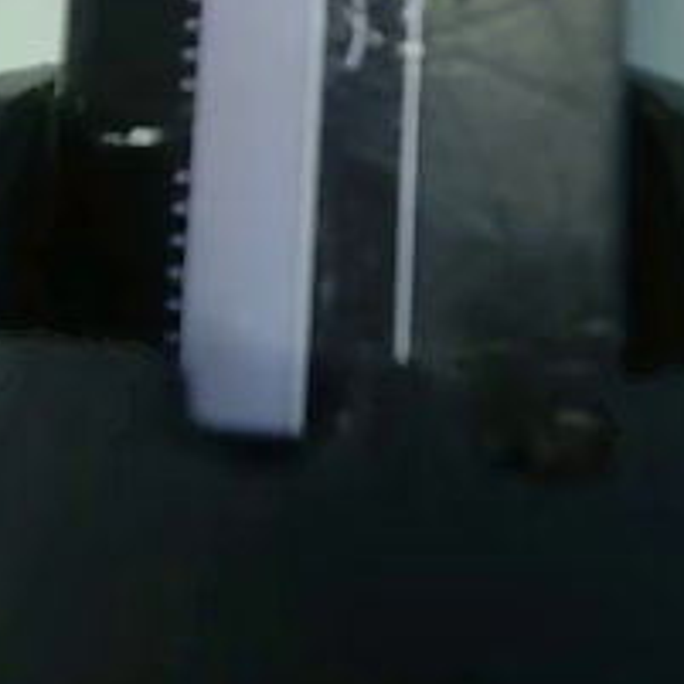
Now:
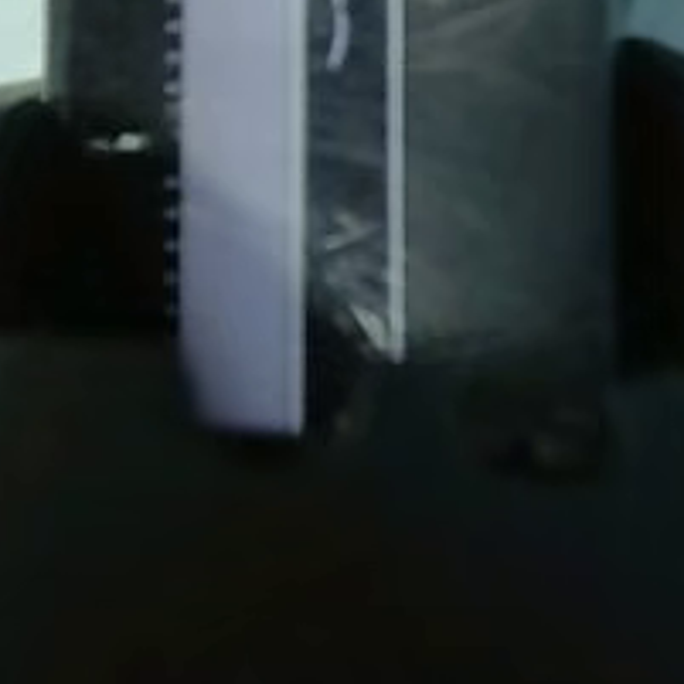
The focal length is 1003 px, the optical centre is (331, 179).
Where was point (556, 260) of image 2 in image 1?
moved
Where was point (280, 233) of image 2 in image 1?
moved
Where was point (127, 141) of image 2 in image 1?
moved
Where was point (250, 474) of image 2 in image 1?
on the gripper
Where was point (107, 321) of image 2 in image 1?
on the gripper
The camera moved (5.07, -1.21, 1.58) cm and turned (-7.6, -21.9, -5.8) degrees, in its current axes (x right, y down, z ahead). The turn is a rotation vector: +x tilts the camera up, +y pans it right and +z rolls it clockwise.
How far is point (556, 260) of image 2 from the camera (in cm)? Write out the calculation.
Match in image 1: it moved, so can't triangulate
Depth ≈ 8.3 cm
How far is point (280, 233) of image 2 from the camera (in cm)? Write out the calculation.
Match in image 1: it moved, so can't triangulate
Depth ≈ 9.1 cm
